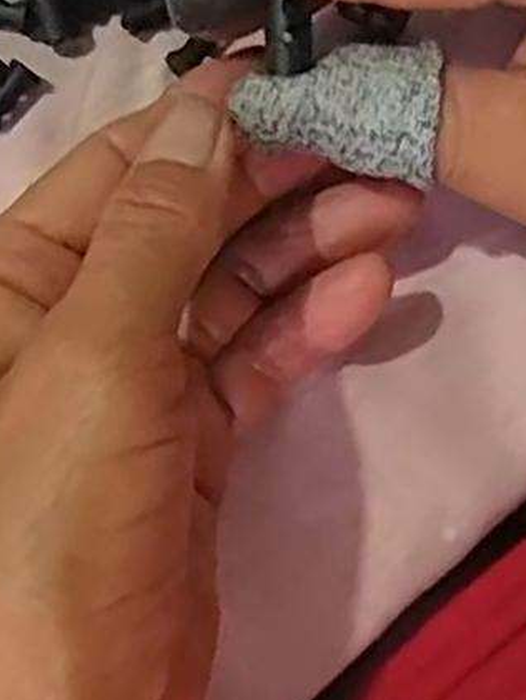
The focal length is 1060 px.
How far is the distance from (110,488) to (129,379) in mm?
17

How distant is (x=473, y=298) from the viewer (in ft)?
0.787

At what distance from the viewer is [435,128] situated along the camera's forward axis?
19.5 cm

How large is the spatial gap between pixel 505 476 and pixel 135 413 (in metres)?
0.106

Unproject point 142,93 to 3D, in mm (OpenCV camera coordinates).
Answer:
(-28, -60, 243)

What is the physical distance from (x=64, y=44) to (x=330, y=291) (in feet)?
0.294

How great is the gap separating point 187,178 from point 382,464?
3.25 inches

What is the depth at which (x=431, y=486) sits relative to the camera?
9.28 inches

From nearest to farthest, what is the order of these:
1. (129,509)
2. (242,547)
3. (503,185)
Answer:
(129,509), (503,185), (242,547)

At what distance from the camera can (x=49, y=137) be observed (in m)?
0.240

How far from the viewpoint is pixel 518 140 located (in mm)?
197

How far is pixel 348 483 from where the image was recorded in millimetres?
233

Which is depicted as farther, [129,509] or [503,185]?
[503,185]

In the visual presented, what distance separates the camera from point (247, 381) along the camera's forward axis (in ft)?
0.735

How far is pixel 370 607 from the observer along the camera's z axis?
0.232 metres

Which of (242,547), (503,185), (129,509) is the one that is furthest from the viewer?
(242,547)

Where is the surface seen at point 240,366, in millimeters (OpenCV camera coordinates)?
(-5, 3, 224)

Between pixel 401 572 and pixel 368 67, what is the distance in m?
0.108

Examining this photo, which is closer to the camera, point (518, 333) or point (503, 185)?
point (503, 185)

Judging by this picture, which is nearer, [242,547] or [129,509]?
[129,509]

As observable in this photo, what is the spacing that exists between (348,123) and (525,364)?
74 millimetres

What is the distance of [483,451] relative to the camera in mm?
238

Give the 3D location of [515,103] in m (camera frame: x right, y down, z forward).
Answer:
(0.046, -0.045, 0.195)
